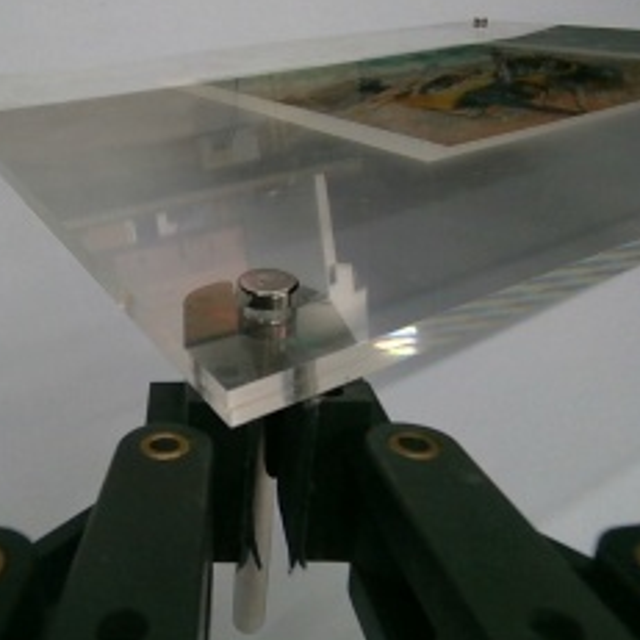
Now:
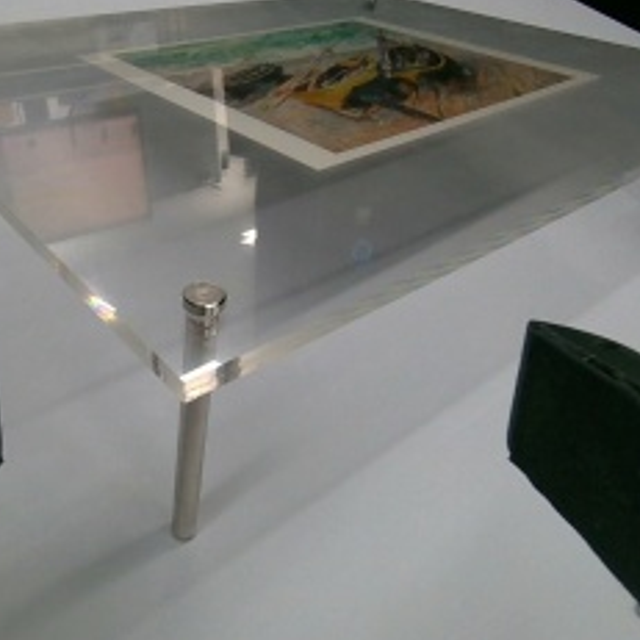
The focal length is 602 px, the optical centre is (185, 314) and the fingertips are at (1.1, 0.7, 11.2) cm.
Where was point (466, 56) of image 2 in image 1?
[605, 61]
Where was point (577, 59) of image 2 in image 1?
out of view
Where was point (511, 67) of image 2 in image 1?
out of view
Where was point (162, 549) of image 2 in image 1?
out of view
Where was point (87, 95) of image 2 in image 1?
[161, 115]
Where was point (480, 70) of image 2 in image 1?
[626, 71]
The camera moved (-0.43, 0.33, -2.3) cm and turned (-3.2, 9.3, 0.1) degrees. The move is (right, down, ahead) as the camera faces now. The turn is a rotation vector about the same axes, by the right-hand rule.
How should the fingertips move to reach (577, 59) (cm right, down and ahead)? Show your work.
Same point in image 1: out of view, so can't triangulate
Depth ≈ 27.3 cm
Right of the camera ≈ 18.0 cm
Down from the camera ≈ -11.7 cm
From the fingertips = (right, down, depth) − fingertips = (18.0, -11.7, 27.3) − (1.1, 0.7, 11.2) = (16.9, -12.4, 16.1) cm
Is that point where the fingertips would close? no
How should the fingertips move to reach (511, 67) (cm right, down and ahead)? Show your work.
Same point in image 1: out of view, so can't triangulate
Depth ≈ 25.6 cm
Right of the camera ≈ 14.0 cm
Down from the camera ≈ -10.6 cm
From the fingertips = (right, down, depth) − fingertips = (14.0, -10.6, 25.6) − (1.1, 0.7, 11.2) = (12.9, -11.3, 14.4) cm
Is that point where the fingertips would close? no
